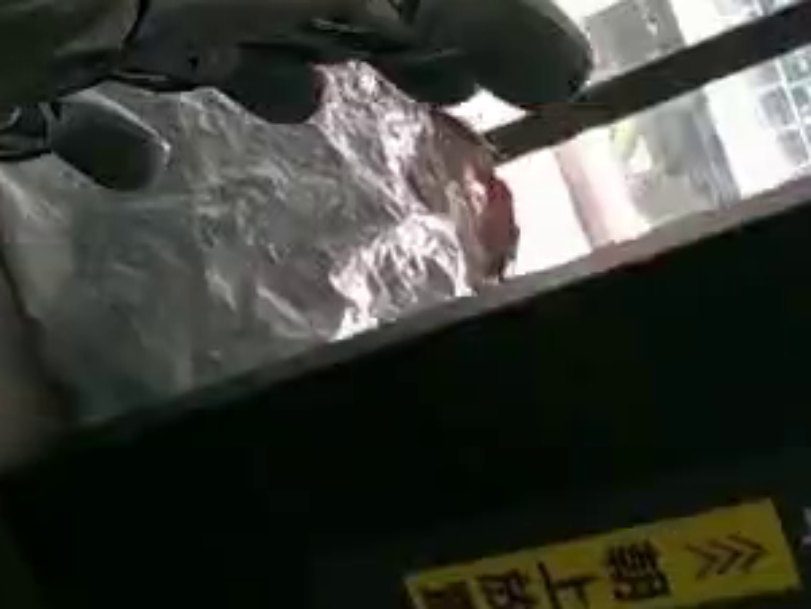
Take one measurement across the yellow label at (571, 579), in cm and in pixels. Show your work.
Real size ≈ 8.4 cm
Opposite edges: (413, 607), (788, 543)
Size in the image = √((788 - 413)² + (607 - 543)²) = 380 px
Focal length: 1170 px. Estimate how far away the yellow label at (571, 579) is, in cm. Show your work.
Depth = focal length × real size / size in the image = 1170 × 8.4 / 380 = 25.9 cm
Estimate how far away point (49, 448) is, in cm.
34.0
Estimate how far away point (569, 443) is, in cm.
25.0
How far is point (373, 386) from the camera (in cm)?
26.7
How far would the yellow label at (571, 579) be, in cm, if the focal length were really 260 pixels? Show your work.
Depth = focal length × real size / size in the image = 260 × 8.4 / 380 = 5.7 cm
